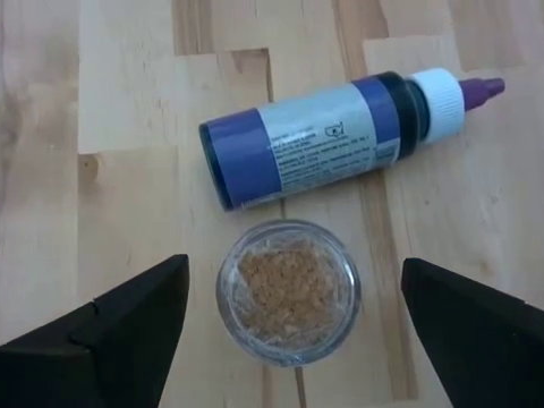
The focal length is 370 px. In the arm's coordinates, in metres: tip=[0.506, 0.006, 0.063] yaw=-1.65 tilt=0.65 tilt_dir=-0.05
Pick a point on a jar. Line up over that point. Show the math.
Jar: at (288, 291)
Going straight down, the gripper lands at: (297, 271)
Error right in the picture: about -0.003 m
Error up in the picture: about -0.007 m
Picture right, in the arm's axes = (cos(yaw), sin(yaw)) = (cos(-1.65), sin(-1.65)) = (-0.079, -0.997)
Picture up, in the arm's axes = (-sin(yaw), cos(yaw)) = (0.997, -0.079)
Move = error right * picture right + error up * picture up = -0.003 * (-0.079, -0.997) + (-0.007) * (0.997, -0.079) = (-0.007, 0.004) m
New position = tip + move = (0.506, 0.006) + (-0.007, 0.004) = (0.499, 0.010) m
Length of the move = sqrt((-0.007)^2 + 0.004^2) = 0.008 m
Lined up before moving (within 0.02 m)? 0.008 < 0.02, so yes
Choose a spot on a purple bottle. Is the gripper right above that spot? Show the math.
Purple bottle: at (334, 125)
Going straight down, the gripper lands at: (297, 271)
Error right in the picture: about 0.014 m
Error up in the picture: about 0.050 m
Picture right, in the arm's axes = (cos(yaw), sin(yaw)) = (cos(-1.65), sin(-1.65)) = (-0.079, -0.997)
Picture up, in the arm's axes = (-sin(yaw), cos(yaw)) = (0.997, -0.079)
Move = error right * picture right + error up * picture up = 0.014 * (-0.079, -0.997) + 0.050 * (0.997, -0.079) = (0.049, -0.018) m
New position = tip + move = (0.506, 0.006) + (0.049, -0.018) = (0.555, -0.012) m
Length of the move = sqrt(0.049^2 + (-0.018)^2) = 0.052 m
Lined up (within 0.02 m)? 0.052 >= 0.02, so no
